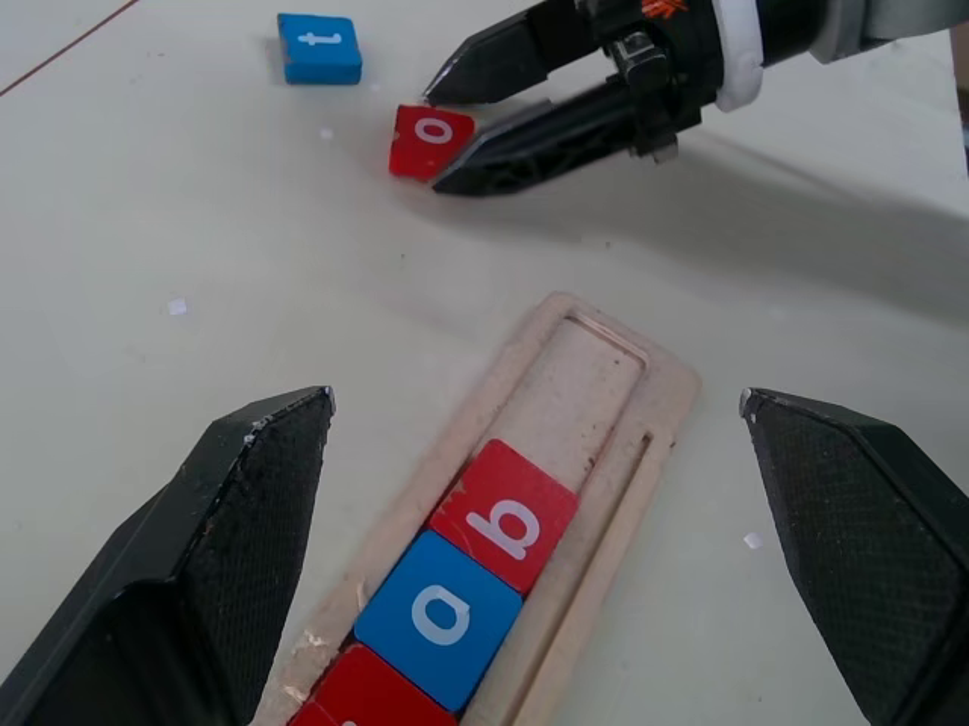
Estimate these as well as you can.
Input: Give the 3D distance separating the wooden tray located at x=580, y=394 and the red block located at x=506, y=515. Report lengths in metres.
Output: 0.050 m
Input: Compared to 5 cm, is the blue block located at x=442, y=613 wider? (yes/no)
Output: no
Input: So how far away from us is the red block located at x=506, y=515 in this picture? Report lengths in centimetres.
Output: 15.7 cm
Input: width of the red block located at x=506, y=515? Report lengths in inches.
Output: 1.2 in
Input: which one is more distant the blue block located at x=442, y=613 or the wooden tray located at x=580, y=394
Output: the wooden tray
